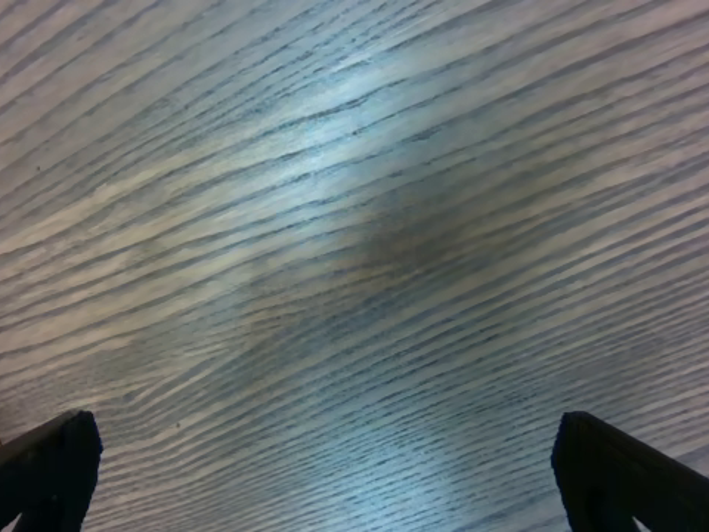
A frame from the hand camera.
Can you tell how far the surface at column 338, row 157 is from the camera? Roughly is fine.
16 cm
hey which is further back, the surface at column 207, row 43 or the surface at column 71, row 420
the surface at column 207, row 43
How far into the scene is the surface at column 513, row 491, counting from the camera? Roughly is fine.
18 cm
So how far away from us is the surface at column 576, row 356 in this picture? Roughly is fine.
17 cm
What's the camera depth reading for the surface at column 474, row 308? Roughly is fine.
16 cm
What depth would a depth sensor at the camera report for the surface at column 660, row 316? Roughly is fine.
16 cm
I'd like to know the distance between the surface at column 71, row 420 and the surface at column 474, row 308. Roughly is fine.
12 cm
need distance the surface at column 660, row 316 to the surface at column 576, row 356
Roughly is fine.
3 cm
